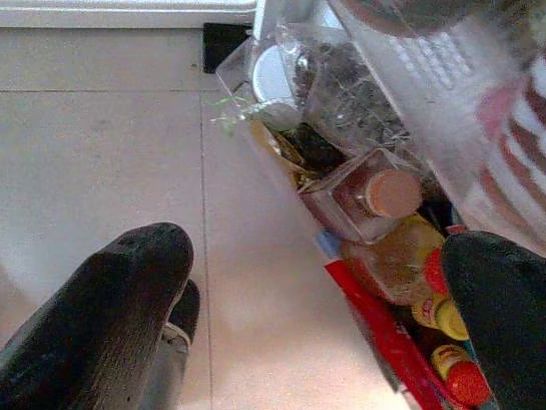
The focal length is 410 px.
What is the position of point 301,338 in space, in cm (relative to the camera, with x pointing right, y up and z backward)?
(4.6, -21.7, -65.8)

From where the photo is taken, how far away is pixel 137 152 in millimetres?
641

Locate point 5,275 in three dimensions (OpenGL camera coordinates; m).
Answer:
(-0.403, -0.106, -0.616)

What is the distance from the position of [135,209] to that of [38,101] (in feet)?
0.723

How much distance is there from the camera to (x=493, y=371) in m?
0.079

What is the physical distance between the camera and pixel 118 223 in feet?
2.092

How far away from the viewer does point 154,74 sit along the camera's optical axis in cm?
65.0

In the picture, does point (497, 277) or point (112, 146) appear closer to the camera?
point (497, 277)

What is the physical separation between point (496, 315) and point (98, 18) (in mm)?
668

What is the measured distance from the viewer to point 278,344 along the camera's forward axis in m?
0.655

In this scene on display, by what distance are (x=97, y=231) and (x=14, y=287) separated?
145 millimetres

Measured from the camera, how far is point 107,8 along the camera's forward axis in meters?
0.569

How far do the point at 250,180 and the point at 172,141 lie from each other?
0.455 ft

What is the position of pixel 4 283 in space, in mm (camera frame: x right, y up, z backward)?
(-403, -118, -615)

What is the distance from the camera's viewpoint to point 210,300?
0.649 metres

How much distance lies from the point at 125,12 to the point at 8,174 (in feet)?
0.981

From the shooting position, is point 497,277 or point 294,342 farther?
point 294,342

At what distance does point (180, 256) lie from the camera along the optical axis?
3.89 inches

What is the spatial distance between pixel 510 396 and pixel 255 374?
0.627 meters

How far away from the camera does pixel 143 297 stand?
0.076 metres
